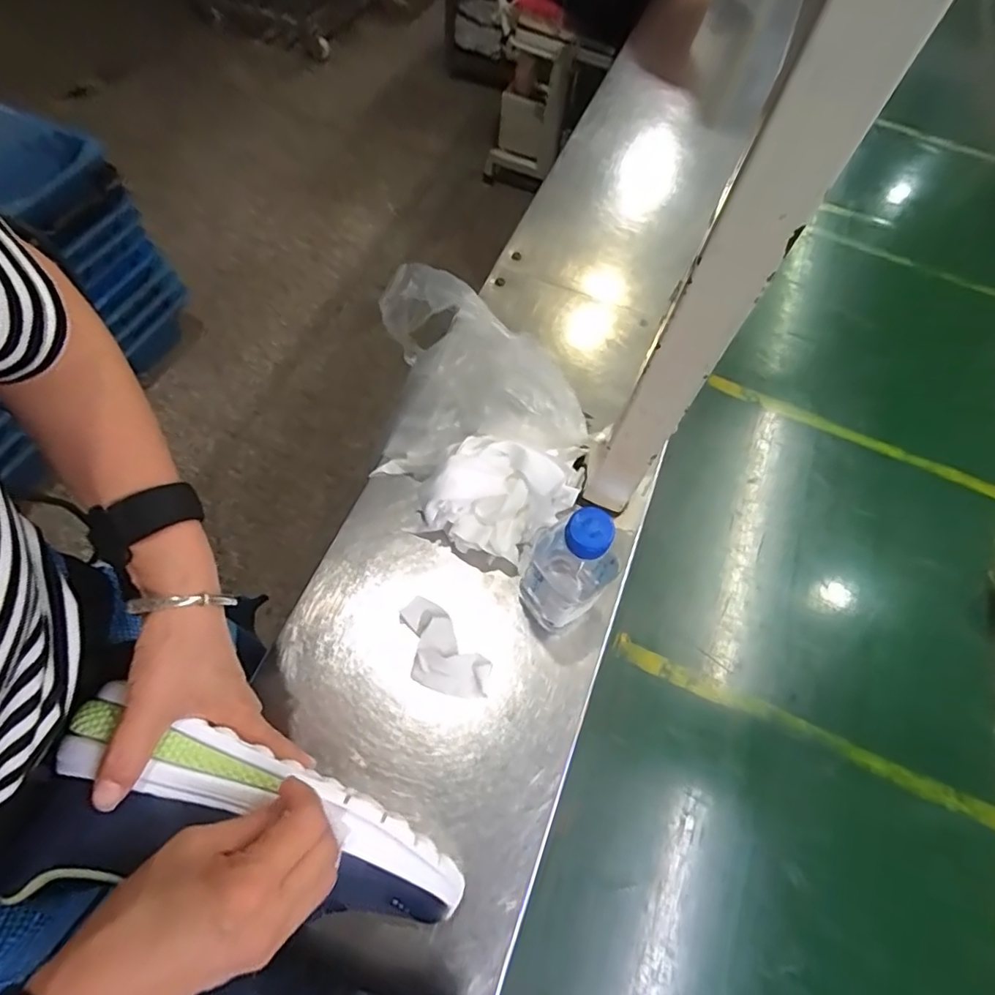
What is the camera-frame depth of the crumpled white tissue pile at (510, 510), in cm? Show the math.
Opposite edges: (539, 450), (458, 551)
Actual size parallel to the image plane ≈ 12.2 cm
Size in pixels = √((539 − 458)² + (551 − 450)²) = 129 px
Focal length ≈ 560 px
Distance from the camera = focal length × actual size ÷ size in pixels = 560 × 12.2 ÷ 129 = 53.0 cm
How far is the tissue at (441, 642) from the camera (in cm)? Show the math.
Opposite edges: (402, 607), (481, 697)
Actual size parallel to the image plane ≈ 10.2 cm
Size in pixels = √((481 − 402)² + (697 − 607)²) = 120 px
Distance from the camera = focal length × actual size ÷ size in pixels = 560 × 10.2 ÷ 120 = 47.6 cm
